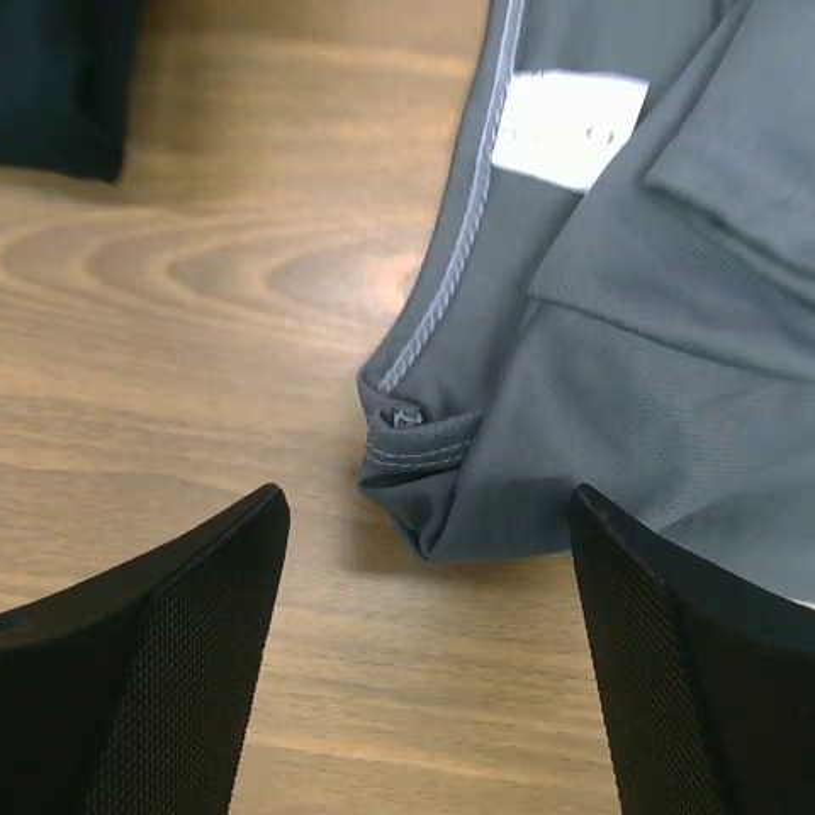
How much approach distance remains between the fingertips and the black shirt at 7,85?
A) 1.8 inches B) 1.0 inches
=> A)
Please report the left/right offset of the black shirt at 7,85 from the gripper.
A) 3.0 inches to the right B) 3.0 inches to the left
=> B)
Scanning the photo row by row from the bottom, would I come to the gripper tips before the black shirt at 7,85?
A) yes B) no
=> A)
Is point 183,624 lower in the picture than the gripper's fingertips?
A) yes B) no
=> A)
